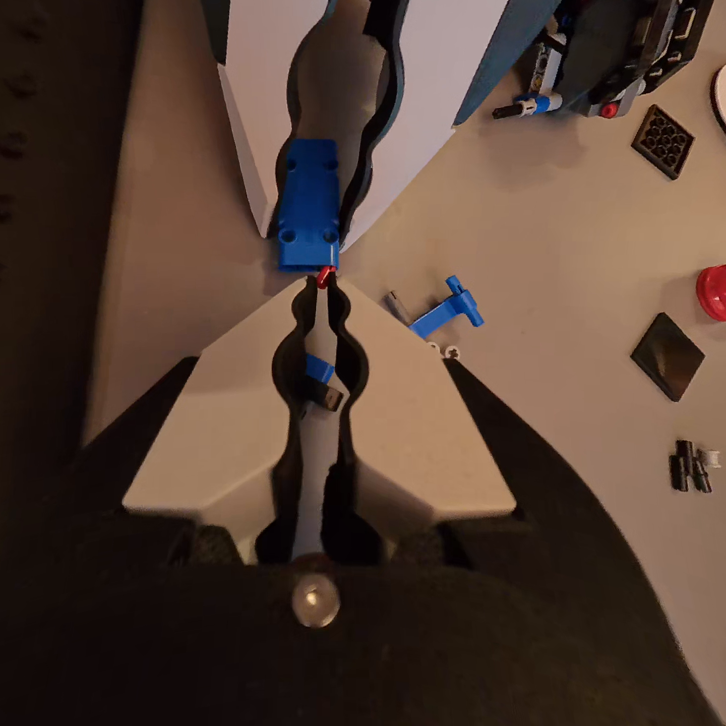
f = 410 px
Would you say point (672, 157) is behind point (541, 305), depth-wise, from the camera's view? yes
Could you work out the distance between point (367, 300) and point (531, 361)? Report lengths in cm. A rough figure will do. approximately 11 centimeters
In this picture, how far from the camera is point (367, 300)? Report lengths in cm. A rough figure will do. approximately 12 centimeters
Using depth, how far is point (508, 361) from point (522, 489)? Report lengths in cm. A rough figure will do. approximately 13 centimeters
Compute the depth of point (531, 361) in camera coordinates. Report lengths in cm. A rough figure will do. approximately 20 centimeters
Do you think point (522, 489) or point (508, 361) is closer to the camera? point (522, 489)
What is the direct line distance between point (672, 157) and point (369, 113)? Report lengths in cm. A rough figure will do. approximately 18 centimeters
